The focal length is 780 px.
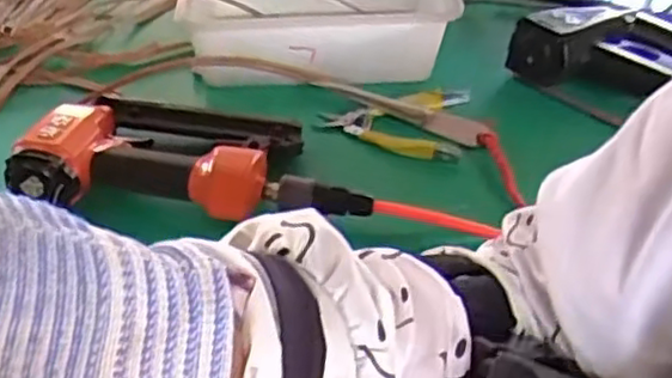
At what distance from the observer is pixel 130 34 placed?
94.1cm

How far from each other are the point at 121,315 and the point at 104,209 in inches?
19.90

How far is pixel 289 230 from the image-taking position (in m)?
0.23

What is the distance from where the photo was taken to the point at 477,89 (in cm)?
78.0

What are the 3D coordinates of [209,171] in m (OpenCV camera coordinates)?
(-0.102, -0.014, 0.625)

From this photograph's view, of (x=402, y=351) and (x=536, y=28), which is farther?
(x=536, y=28)

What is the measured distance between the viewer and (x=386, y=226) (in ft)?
2.05

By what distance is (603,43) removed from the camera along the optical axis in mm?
779

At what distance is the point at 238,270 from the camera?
18.4cm

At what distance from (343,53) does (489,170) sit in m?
0.20

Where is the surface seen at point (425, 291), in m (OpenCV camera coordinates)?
(0.027, 0.032, 0.248)

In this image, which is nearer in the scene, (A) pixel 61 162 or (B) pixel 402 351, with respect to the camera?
(B) pixel 402 351

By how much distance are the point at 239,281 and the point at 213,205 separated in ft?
1.49

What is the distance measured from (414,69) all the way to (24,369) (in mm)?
698

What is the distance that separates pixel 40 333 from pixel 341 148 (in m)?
0.58

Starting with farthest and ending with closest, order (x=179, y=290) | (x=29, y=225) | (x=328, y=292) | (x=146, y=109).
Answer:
(x=146, y=109) → (x=328, y=292) → (x=179, y=290) → (x=29, y=225)

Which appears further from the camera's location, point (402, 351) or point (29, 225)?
point (402, 351)

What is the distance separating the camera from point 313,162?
0.70m

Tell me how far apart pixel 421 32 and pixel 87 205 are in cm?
35.6

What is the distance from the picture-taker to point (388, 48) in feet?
2.58

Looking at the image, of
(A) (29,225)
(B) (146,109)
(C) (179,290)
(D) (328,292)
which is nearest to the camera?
(A) (29,225)

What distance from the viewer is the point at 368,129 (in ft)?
2.42

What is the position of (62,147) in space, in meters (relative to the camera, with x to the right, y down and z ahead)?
(-0.221, -0.034, 0.612)
